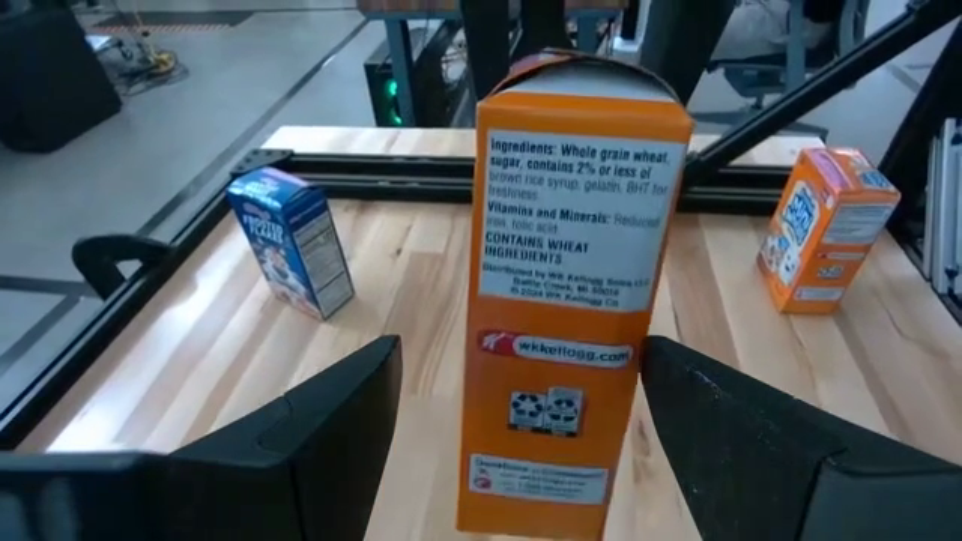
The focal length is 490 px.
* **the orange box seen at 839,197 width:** 3.1 inches
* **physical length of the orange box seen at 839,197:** 5.3 inches
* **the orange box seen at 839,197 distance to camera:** 13.5 inches
